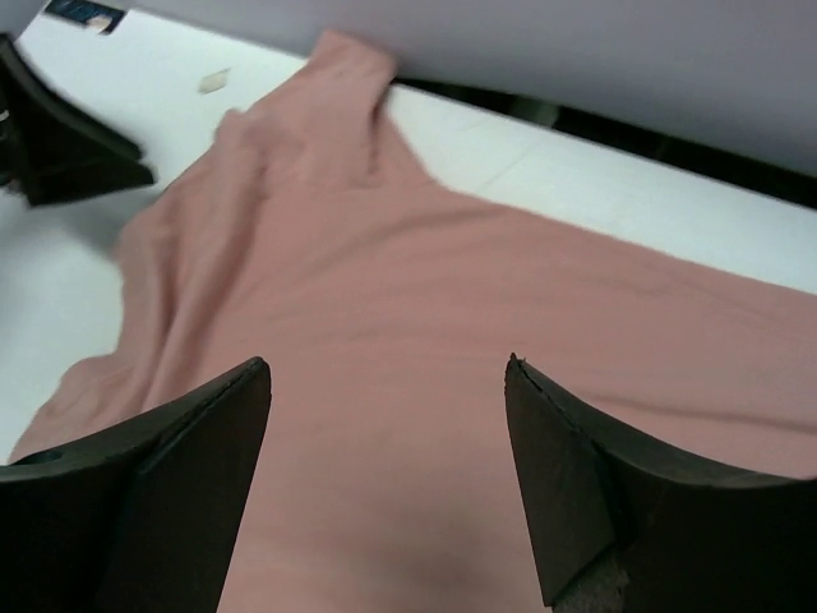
(1) If this photo were flipped horizontally, would the small white scrap seen at (213, 82) appear on the right or left side of the gripper?
Solution: Right.
(2) Which image half, left or right, should the arm drop a lid in so it is on the other side from the small white scrap seen at (213, 82)?
Solution: Right.
